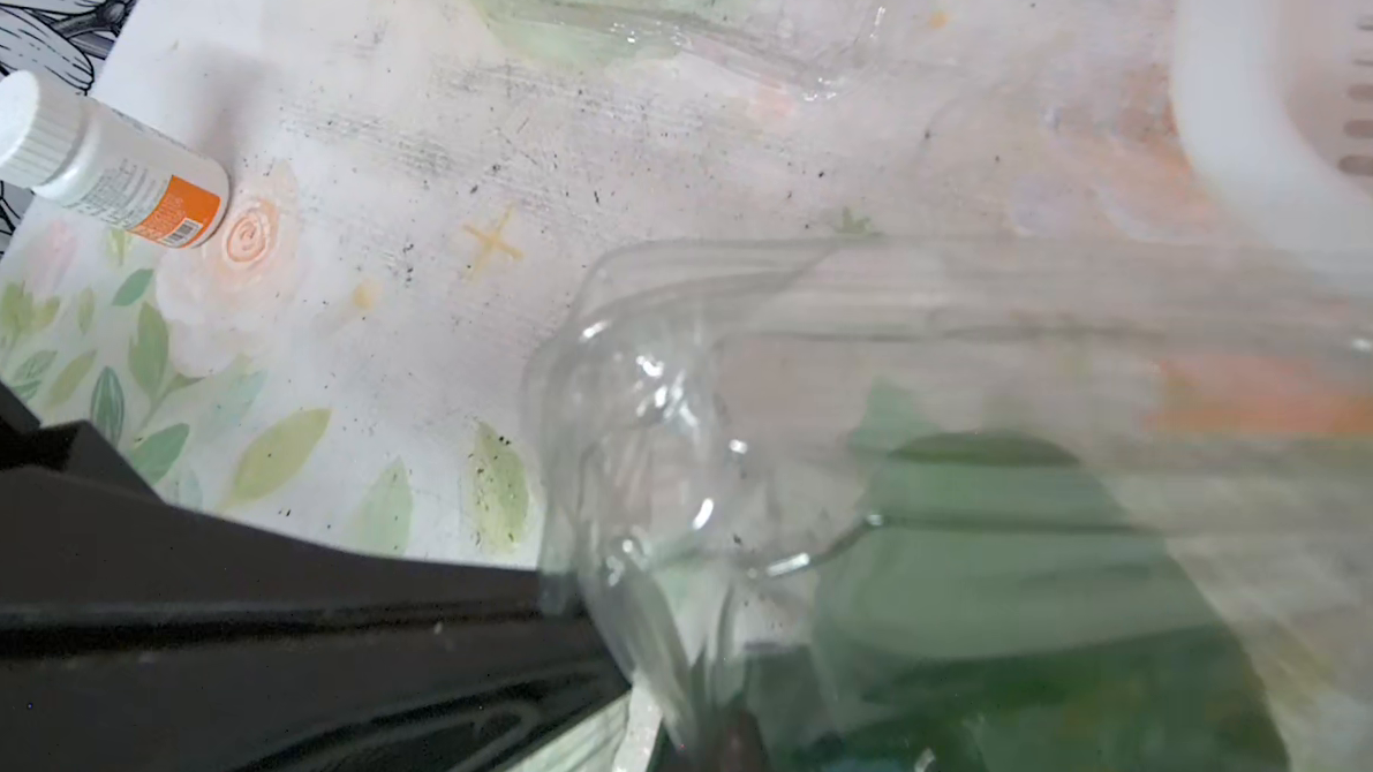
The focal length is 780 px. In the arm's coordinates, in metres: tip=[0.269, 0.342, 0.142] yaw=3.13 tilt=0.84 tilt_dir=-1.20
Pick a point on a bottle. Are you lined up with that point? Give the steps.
Bottle: at (59, 143)
Where the gripper would land if it went straight down: (889, 646)
Gap right in the picture ~ -0.290 m
Gap up in the picture ~ 0.159 m
Picture right, in the arm's axes = (cos(yaw), sin(yaw)) = (cos(3.13), sin(3.13)) = (-1.000, 0.012)
Picture up, in the arm's axes = (-sin(yaw), cos(yaw)) = (-0.012, -1.000)
Move = gap right * picture right + gap up * picture up = -0.290 * (-1.000, 0.012) + 0.159 * (-0.012, -1.000) = (0.288, -0.162) m
Goal = tip + move = (0.269, 0.342) + (0.288, -0.162) = (0.557, 0.180) m
Length of the move = sqrt(0.288**2 + (-0.162)**2) = 0.330 m
Lined up (within 0.02 m)? 0.330 >= 0.02, so no
